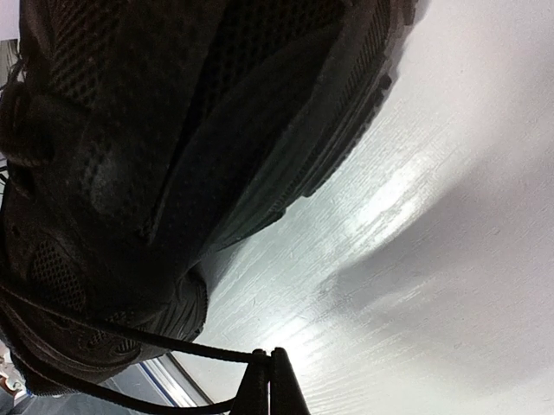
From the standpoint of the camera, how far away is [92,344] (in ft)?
0.267

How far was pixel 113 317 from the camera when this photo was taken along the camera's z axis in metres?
0.073

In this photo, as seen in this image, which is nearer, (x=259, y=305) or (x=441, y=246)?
(x=441, y=246)

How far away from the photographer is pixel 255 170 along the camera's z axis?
0.060 m

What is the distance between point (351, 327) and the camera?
0.345ft

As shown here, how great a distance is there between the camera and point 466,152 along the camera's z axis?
0.064 m

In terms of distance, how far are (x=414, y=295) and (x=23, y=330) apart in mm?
125

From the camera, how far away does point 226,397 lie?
0.666 feet

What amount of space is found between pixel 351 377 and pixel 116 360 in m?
0.099

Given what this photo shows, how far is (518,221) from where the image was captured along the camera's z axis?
0.060 m

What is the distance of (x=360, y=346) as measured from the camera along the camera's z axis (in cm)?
10.5

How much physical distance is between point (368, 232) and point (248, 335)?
0.094 meters

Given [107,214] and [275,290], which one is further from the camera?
[275,290]

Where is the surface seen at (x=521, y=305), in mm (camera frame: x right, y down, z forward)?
(74, 29, 63)

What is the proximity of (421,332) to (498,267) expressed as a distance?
36 mm

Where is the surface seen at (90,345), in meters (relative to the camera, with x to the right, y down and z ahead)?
(-0.061, 0.046, 0.081)

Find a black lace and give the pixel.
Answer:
(173, 344)

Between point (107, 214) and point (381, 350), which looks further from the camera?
point (381, 350)
